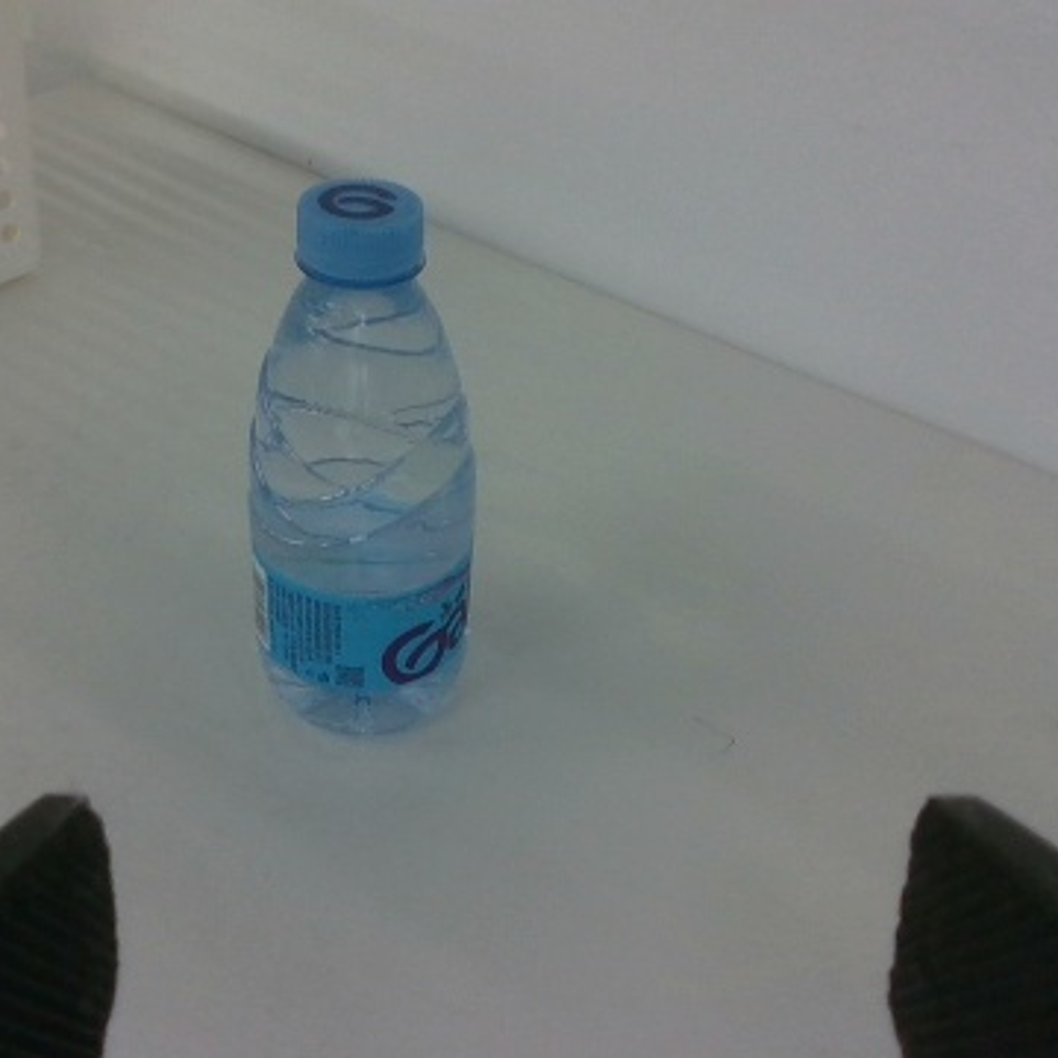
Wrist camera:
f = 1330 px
Measured side to side, is the bottle larger than 1 in?
=> yes
